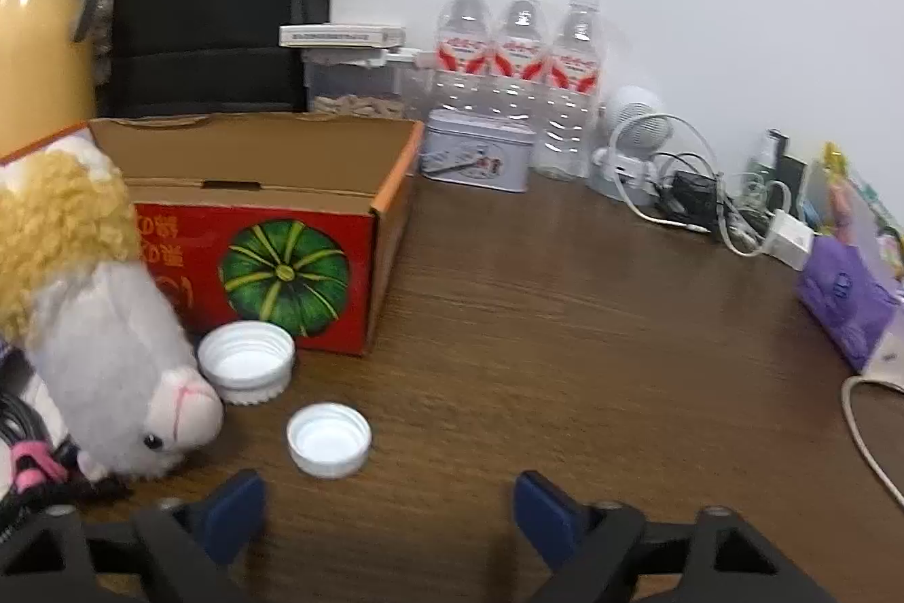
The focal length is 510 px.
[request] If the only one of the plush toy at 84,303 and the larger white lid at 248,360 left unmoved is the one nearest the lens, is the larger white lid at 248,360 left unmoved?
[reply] no
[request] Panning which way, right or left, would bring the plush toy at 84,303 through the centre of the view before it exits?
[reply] left
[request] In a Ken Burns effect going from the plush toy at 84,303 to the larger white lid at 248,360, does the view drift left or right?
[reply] right
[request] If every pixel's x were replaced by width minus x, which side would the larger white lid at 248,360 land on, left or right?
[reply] right
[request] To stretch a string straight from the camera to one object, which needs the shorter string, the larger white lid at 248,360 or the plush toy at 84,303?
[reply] the plush toy
